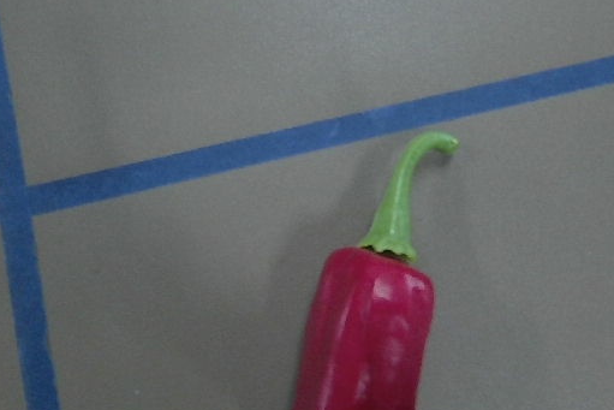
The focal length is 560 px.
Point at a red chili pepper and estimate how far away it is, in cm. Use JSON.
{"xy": [370, 316], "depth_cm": 15.0}
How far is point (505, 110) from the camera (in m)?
0.199
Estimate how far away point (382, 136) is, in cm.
19.5
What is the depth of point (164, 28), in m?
0.197
